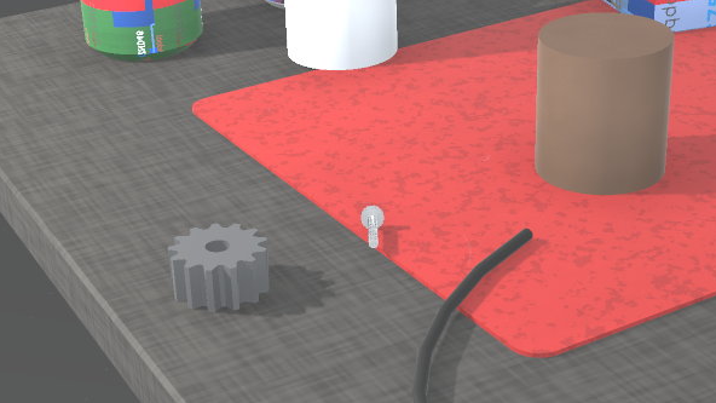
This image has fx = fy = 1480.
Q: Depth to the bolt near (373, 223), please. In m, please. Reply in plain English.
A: The bolt near (373, 223) has a depth from the camera of 0.612 m.
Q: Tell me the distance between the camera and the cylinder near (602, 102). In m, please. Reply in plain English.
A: The range from the camera to the cylinder near (602, 102) is 0.624 m.
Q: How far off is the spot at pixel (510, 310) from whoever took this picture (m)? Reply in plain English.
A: The depth of the spot at pixel (510, 310) is 0.559 m.
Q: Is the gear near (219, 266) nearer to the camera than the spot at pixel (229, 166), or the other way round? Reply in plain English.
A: In the depth comparison of the spot at pixel (229, 166) and the gear near (219, 266), the closer one is the gear near (219, 266).
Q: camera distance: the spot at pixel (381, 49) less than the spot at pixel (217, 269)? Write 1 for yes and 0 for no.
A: 0
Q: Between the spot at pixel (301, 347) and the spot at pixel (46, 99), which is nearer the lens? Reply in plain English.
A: When the spot at pixel (46, 99) and the spot at pixel (301, 347) are compared by distance to the camera, the closer is the spot at pixel (301, 347).
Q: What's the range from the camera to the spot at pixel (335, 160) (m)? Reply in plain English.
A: The camera sees the spot at pixel (335, 160) at a depth of 0.684 m.
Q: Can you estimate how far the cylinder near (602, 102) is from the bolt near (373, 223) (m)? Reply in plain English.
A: The vector from the bolt near (373, 223) to the cylinder near (602, 102) has a length of 0.109 m.
